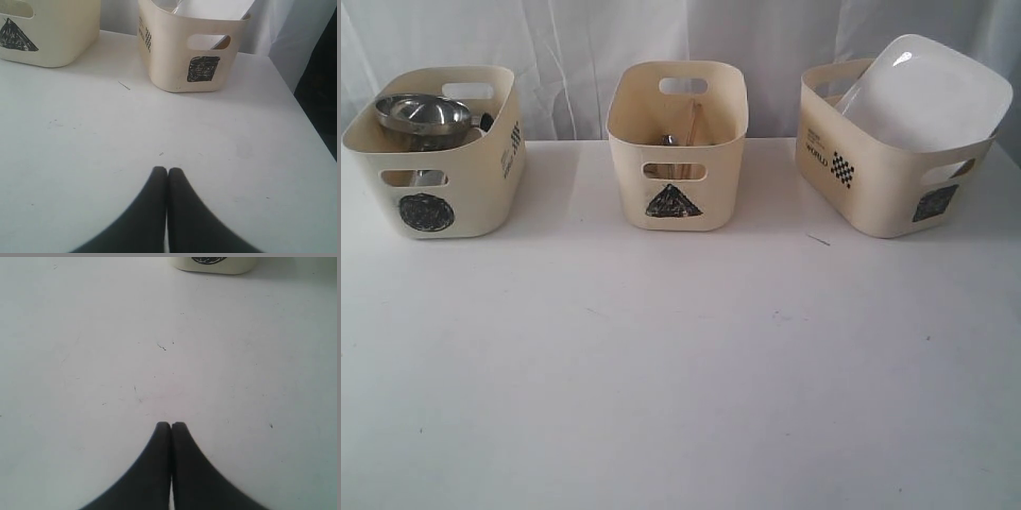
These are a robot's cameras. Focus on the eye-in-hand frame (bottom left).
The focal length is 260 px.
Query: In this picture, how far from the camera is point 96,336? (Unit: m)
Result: 0.326
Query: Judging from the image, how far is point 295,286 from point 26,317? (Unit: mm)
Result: 405
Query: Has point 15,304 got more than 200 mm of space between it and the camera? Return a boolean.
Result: true
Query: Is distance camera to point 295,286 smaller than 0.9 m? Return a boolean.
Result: true
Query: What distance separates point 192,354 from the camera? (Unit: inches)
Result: 12.2
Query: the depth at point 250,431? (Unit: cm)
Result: 24.1
